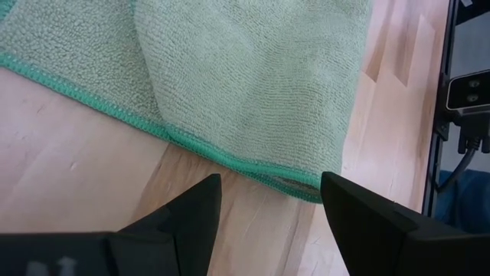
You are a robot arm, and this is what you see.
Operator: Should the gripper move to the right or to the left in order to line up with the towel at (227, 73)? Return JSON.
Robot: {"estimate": "left"}
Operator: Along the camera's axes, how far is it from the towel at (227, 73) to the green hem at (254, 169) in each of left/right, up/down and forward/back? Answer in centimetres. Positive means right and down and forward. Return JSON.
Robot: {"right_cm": 1.5, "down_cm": 5.2, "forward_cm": -0.9}
